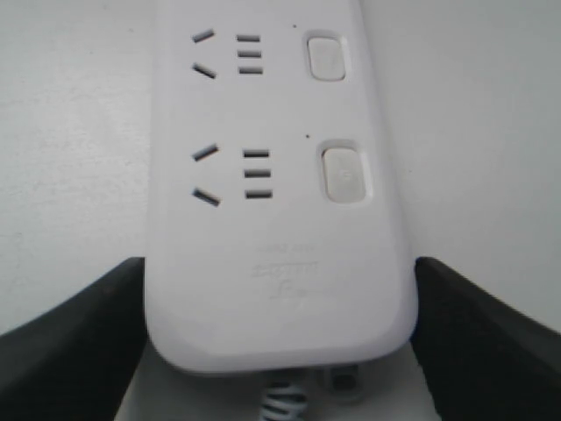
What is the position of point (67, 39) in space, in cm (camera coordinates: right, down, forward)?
(-7.9, -5.7, 16.3)

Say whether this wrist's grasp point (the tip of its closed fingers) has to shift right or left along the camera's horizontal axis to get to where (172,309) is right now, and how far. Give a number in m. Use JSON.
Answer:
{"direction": "left", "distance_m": 0.028}

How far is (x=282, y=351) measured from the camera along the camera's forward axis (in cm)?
10.8

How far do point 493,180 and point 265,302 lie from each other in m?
0.105

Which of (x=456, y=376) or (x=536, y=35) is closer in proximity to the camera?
(x=456, y=376)

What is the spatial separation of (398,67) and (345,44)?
4.2 cm

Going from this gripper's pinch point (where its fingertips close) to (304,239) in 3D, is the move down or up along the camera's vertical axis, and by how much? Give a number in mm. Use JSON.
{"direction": "up", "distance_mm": 19}

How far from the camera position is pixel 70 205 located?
0.140m

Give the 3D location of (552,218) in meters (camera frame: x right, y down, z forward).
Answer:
(0.101, 0.010, 0.161)

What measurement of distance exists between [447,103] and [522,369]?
4.90 inches

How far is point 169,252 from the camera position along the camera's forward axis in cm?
11.2

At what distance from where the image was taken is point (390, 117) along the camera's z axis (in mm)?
169

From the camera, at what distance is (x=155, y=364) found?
0.417 feet

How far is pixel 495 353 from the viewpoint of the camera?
0.266 feet

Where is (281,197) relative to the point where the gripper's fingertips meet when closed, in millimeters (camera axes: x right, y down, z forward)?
(-1, -30, 2)

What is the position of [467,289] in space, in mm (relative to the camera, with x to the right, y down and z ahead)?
(43, 22, 98)

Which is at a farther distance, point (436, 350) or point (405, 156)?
point (405, 156)

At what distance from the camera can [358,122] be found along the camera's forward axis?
0.442 feet

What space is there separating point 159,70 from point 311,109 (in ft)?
0.162

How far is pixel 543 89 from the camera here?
184mm

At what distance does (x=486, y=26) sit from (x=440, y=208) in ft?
0.307

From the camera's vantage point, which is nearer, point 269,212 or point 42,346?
point 42,346

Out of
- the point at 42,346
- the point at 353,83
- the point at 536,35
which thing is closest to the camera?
the point at 42,346

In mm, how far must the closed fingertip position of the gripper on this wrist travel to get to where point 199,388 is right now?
36

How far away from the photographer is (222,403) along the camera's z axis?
0.412ft

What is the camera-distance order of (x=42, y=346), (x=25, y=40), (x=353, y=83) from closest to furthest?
(x=42, y=346), (x=353, y=83), (x=25, y=40)

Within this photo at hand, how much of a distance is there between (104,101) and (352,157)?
9.1 centimetres
